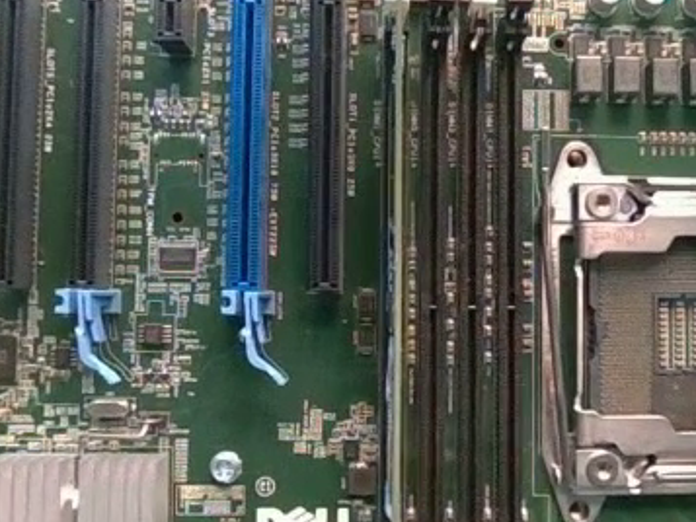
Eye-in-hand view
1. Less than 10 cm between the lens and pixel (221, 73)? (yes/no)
No.
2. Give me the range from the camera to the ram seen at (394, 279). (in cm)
I'd estimate 19.9 cm.
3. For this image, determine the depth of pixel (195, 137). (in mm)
Around 213 mm.
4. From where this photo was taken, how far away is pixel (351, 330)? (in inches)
That's 8.2 in.
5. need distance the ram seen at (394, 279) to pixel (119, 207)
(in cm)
Straight line: 7.7 cm.
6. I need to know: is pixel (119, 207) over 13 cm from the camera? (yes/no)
Yes.
